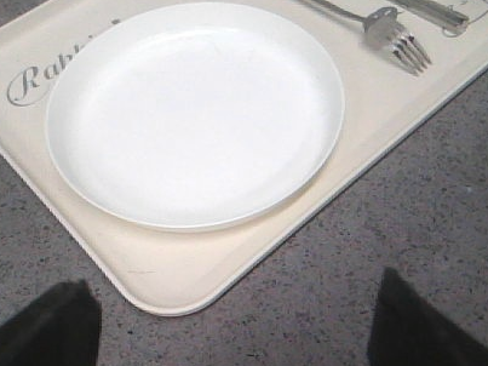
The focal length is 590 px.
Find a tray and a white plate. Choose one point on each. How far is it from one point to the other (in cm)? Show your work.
Tray: pixel (170, 274), depth ≈ 32.1 cm
White plate: pixel (197, 113), depth ≈ 38.1 cm
Difference in the image plane ≈ 9.6 cm
Depth difference = 38.1 − 32.1 = 6.0 cm
Straight-line distance = √(difference in the image plane² + depth difference²) = √(9.6² + 6.0²) = 11.3 cm
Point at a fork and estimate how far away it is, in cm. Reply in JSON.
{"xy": [385, 34], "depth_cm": 39.9}
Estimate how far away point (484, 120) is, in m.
0.368
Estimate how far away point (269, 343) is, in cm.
29.8
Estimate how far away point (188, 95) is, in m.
0.391
